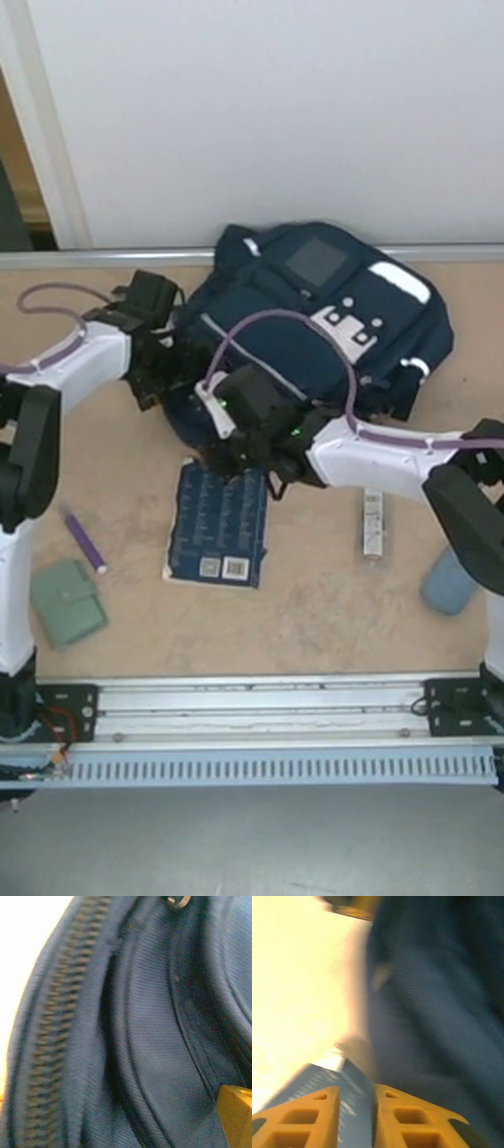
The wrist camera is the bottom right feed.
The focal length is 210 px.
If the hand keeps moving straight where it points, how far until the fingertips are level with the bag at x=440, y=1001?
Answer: 7.5 centimeters more.
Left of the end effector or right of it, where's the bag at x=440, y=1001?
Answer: Confirmed: right.
